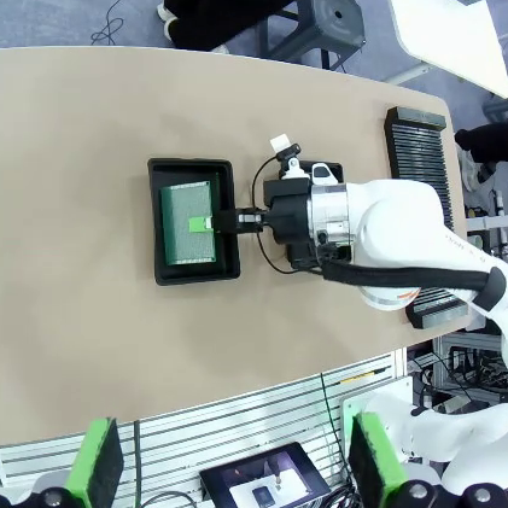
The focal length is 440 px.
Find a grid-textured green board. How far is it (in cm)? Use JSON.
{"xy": [185, 202], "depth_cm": 63.3}
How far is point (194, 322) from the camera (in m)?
0.689
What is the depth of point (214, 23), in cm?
129.1
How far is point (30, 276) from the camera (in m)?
0.573
